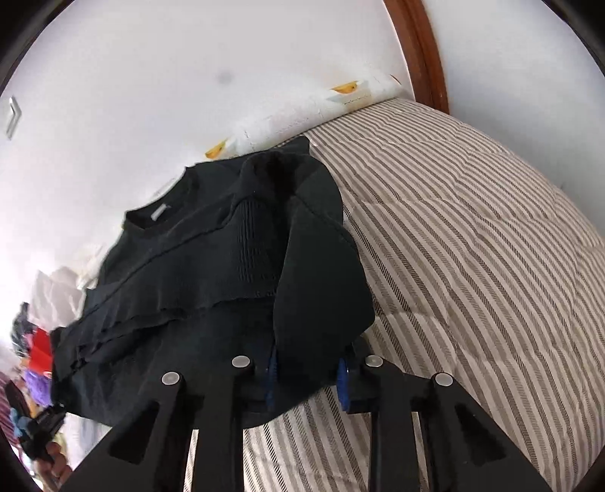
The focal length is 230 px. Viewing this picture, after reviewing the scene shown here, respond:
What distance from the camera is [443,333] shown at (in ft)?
0.39

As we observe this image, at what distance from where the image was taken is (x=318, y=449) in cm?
10.1

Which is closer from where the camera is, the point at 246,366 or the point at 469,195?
the point at 246,366

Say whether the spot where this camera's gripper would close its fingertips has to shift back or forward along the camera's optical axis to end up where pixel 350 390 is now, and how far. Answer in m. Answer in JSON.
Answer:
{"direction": "back", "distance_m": 0.058}

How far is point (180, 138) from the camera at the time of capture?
0.34 meters

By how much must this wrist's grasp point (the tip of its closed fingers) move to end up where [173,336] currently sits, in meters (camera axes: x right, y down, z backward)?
(-0.110, 0.030, -0.035)

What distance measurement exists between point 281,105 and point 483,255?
0.38 metres

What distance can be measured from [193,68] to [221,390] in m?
0.44

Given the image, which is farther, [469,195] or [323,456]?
[469,195]

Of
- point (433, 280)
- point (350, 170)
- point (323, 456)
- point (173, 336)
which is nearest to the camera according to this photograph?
point (323, 456)

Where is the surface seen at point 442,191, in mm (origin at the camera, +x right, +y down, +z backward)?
(123, -57, -181)

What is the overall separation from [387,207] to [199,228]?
189 millimetres

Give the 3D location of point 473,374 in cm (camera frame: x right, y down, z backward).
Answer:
(9.5, 6.7, -9.6)

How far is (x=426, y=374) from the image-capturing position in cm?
10.9

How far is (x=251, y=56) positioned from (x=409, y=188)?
334mm

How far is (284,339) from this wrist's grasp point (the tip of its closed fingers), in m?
0.03

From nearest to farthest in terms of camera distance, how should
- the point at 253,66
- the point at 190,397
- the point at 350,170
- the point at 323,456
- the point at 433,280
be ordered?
1. the point at 190,397
2. the point at 323,456
3. the point at 433,280
4. the point at 350,170
5. the point at 253,66

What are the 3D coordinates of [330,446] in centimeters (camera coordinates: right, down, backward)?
(1.4, 10.7, -10.0)

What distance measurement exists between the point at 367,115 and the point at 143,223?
0.42m

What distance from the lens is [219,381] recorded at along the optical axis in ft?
0.23

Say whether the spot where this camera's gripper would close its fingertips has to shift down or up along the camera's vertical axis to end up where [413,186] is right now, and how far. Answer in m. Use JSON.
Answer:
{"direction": "up", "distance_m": 0.101}

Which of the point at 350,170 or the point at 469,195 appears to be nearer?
the point at 469,195

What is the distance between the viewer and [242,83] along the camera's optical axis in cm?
30.8

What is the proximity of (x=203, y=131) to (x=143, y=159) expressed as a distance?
5.23 inches

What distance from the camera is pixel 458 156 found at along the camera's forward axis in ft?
0.65

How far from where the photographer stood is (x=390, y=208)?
193 mm

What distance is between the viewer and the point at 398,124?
0.910 feet
